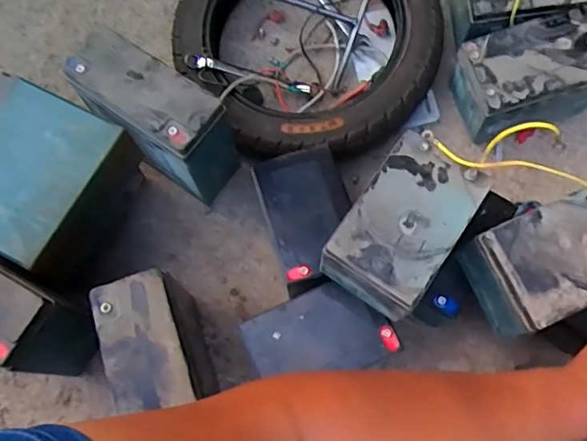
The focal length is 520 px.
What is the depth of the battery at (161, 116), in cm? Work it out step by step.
Edges: (76, 51), (235, 171)
Actual size ≈ 24.3 cm
Size in pixels = √((235 - 76)² + (171 - 51)²) = 199 px
Depth = focal length · actual size / size in pixels = 520 · 24.3 / 199 = 63.5 cm
